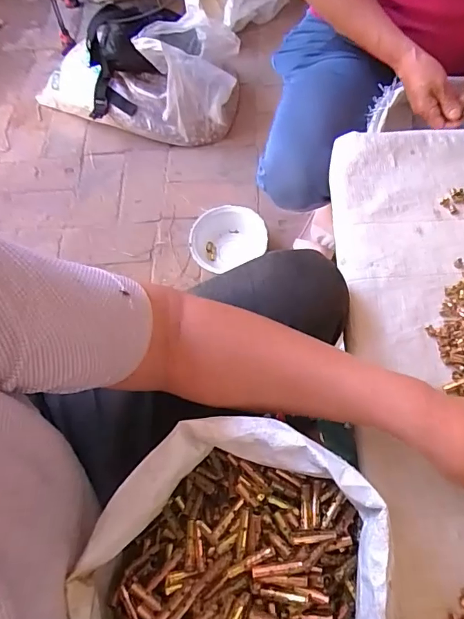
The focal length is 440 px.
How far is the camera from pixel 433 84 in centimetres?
57.9

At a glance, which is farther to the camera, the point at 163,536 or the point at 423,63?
the point at 423,63

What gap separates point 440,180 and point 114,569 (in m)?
0.59

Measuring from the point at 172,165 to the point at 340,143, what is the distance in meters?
0.63

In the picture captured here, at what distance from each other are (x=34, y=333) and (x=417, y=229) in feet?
1.50

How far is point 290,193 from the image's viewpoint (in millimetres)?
654

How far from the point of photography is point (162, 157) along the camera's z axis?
1.15m

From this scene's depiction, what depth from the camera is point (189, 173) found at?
1.14m

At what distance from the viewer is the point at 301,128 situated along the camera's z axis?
2.118 ft

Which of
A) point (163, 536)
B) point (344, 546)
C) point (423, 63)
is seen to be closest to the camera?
point (344, 546)

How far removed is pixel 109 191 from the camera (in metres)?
1.16

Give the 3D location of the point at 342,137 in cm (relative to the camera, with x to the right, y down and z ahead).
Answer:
(15.9, -24.2, 59.6)

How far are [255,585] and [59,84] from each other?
124.9cm

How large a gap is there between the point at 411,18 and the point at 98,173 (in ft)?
2.72

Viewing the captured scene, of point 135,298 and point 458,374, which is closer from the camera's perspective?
point 135,298

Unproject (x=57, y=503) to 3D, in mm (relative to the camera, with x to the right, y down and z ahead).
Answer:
(-125, 142, 349)

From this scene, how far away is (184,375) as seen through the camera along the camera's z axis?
0.38m

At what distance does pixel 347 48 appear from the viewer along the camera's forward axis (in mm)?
662

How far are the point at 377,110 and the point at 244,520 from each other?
2.004 feet

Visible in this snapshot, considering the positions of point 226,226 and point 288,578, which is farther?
point 226,226

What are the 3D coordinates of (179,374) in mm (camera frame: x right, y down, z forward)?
(-40, 54, 382)

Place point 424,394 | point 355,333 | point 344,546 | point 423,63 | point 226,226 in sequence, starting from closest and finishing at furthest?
1. point 424,394
2. point 344,546
3. point 355,333
4. point 423,63
5. point 226,226

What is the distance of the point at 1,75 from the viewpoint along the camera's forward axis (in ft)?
4.37
